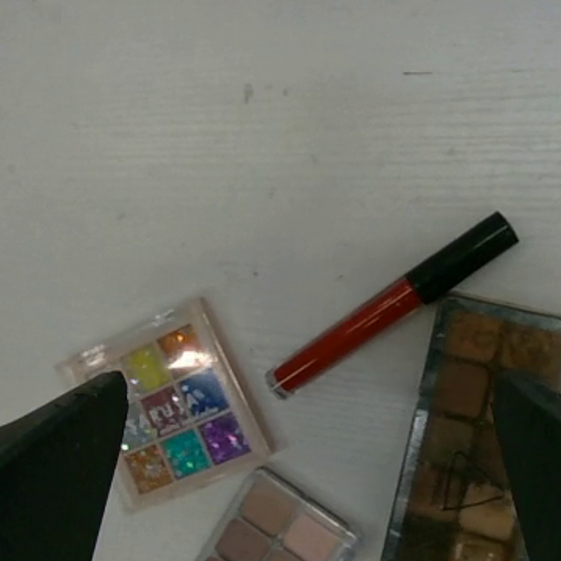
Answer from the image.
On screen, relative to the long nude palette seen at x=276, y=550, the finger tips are higher.
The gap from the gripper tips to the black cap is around 9.2 centimeters.
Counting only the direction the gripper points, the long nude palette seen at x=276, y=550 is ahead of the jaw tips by 0.7 centimeters.
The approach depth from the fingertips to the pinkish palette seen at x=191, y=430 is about 4.6 centimeters.
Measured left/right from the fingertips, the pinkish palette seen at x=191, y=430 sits 4.7 centimeters to the left.
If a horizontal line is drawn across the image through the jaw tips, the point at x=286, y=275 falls above it.
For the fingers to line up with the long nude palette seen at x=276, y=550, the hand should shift 1.3 centimeters to the left.
